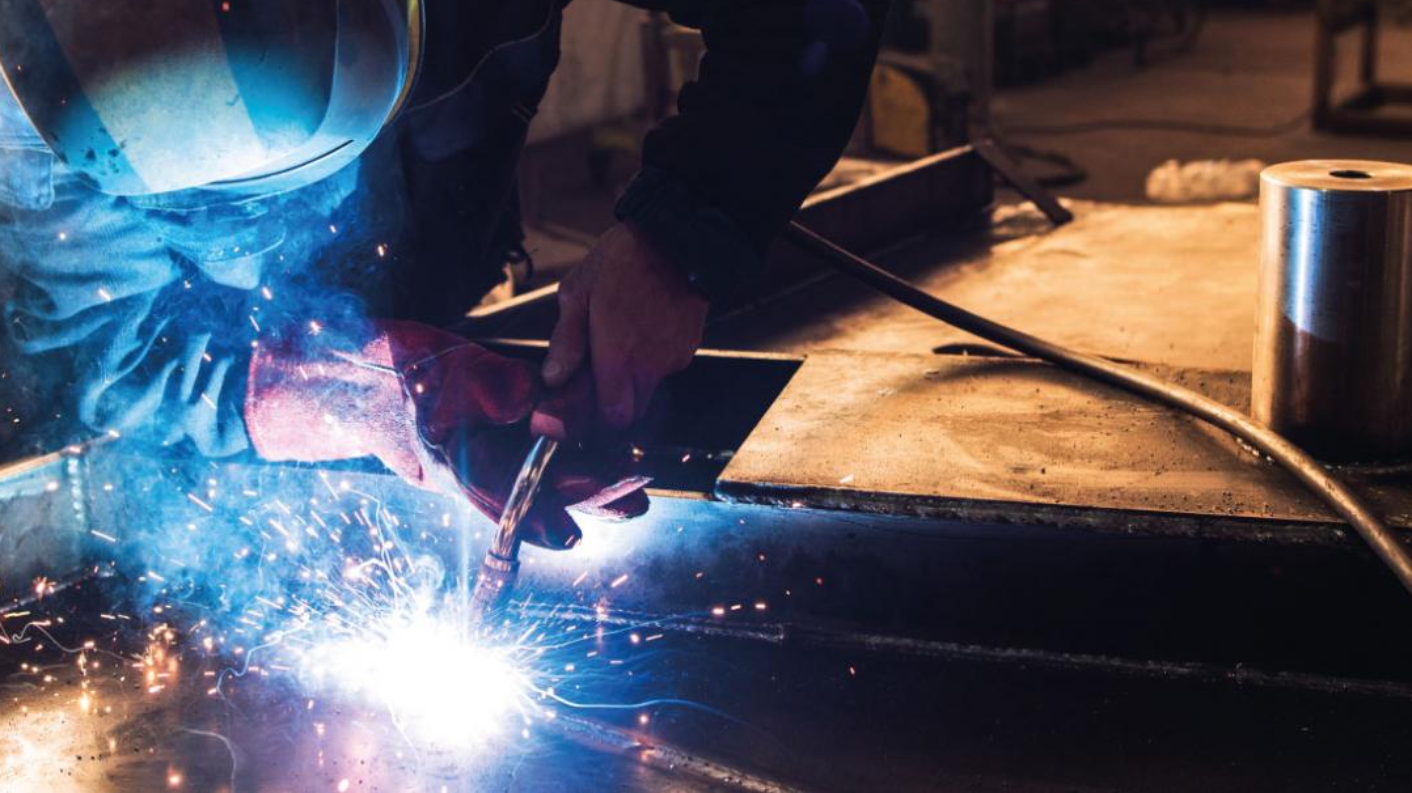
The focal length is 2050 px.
Compute the depth of the welding torch at (511,533) in camera coordinates. Measure in meters. Answer in JSON.
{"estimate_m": 1.22}
the depth at the metal cylinder at (1351,306), in meters? Answer in JSON.
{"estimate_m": 1.18}
How far back from the lens is the welding glove at (435,423), in meters? Answer in JSON.
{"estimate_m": 1.28}
Measure how far the metal cylinder at (1351,306) and the welding glove at (435,423) are from each other. Measure in meters. Answer in JSON.
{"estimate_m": 0.56}
